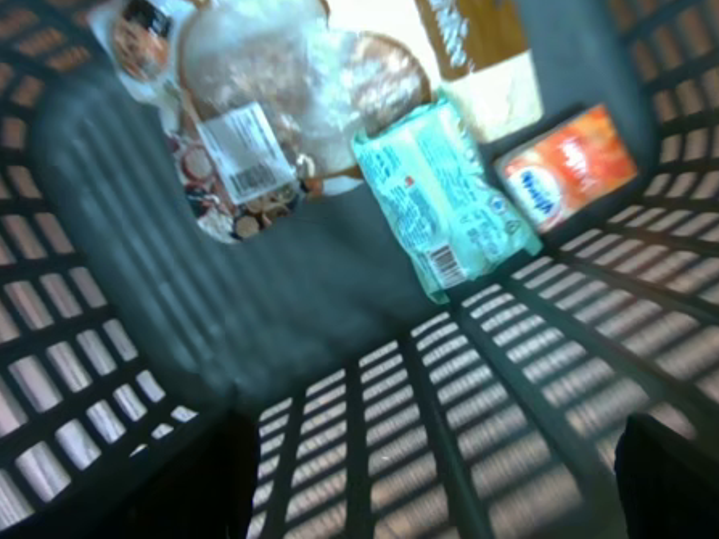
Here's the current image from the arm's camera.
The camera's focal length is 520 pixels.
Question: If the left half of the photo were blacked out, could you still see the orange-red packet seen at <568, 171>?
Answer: yes

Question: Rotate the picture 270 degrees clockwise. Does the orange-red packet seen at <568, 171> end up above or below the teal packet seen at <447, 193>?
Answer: above

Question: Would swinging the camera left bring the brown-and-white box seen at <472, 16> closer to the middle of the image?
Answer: no

